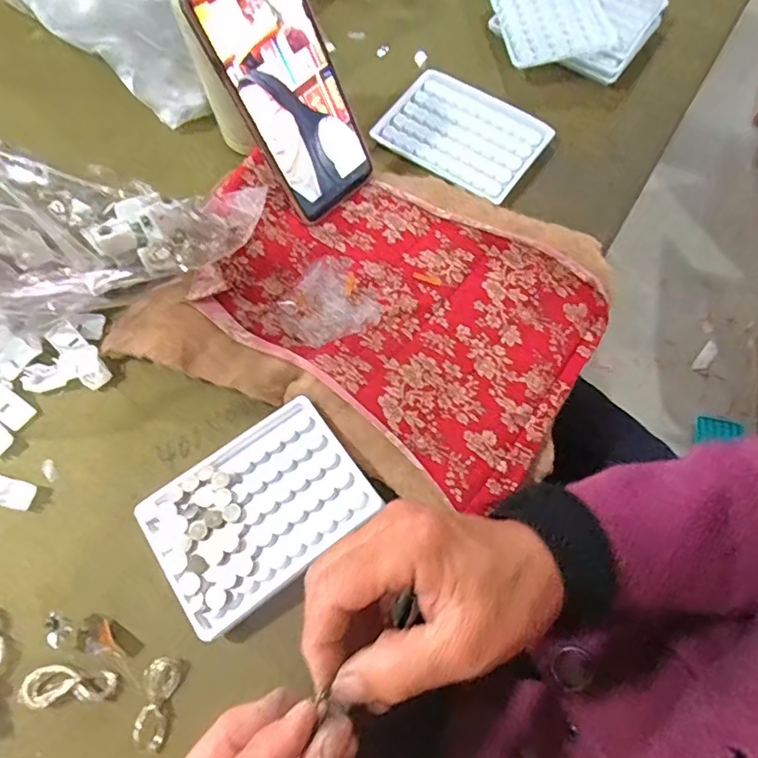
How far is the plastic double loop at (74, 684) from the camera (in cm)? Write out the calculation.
Opposite edges: (18, 690), (119, 677)
Real size ≈ 6.0 cm
Size in the image = √((119 - 18)² + (690 - 677)²) = 102 px
Focal length ≈ 530 px
Distance = focal length · real size / size in the image = 530 · 6.0 / 102 = 31.2 cm
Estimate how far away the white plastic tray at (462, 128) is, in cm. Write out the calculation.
Opposite edges: (397, 100), (529, 169)
Real size ≈ 12.7 cm
Size in the image = √((529 - 397)² + (169 - 100)²) = 149 px
Distance = focal length · real size / size in the image = 530 · 12.7 / 149 = 45.2 cm
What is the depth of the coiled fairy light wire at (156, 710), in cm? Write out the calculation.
Opposite edges: (168, 656), (143, 751)
Real size ≈ 5.7 cm
Size in the image = √((168 - 143)² + (751 - 656)²) = 98 px
Distance = focal length · real size / size in the image = 530 · 5.7 / 98 = 30.8 cm
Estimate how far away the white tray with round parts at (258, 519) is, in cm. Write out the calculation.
Opposite edges: (166, 579), (344, 447)
Real size ≈ 14.3 cm
Size in the image = √((344 - 166)² + (579 - 447)²) = 222 px
Distance = focal length · real size / size in the image = 530 · 14.3 / 222 = 34.1 cm
